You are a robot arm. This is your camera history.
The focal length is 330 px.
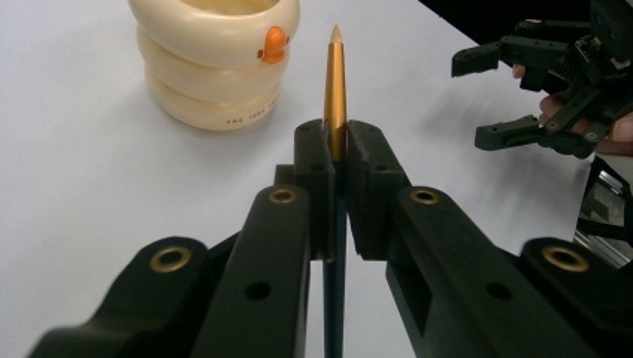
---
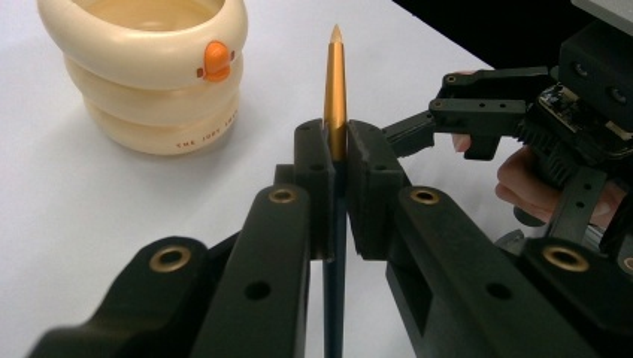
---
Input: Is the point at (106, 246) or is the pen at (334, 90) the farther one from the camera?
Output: Probably the point at (106, 246).
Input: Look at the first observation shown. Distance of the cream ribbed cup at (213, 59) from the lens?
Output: Around 18.2 centimetres.
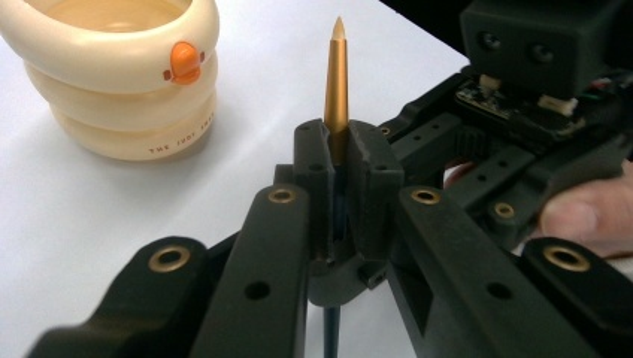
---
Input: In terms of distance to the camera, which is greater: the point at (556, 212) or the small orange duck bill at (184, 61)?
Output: I think the small orange duck bill at (184, 61).
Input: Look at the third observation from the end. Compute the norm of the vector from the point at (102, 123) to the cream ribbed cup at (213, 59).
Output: Around 11.1 centimetres.
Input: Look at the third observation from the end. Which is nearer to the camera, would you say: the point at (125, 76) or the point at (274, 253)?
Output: Looks like the point at (274, 253).
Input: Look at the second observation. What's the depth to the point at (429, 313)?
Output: Approximately 6.1 centimetres.
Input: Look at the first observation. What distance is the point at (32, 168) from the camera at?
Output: The depth is 20.4 centimetres.
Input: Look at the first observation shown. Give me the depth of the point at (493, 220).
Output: It's roughly 29.6 centimetres from the lens.
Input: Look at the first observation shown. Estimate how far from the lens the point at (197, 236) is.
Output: Maybe 21.4 centimetres.
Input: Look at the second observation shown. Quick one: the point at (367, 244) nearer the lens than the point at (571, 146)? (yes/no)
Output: yes
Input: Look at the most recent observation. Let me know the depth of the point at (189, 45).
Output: About 16.2 centimetres.
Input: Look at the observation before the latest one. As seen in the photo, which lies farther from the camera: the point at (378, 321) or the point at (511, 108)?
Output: I'd go with the point at (378, 321).
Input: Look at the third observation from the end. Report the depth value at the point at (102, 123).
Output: 23.1 centimetres from the camera.
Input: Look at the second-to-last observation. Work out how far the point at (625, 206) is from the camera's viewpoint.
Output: The camera is 14.4 centimetres from the point at (625, 206).
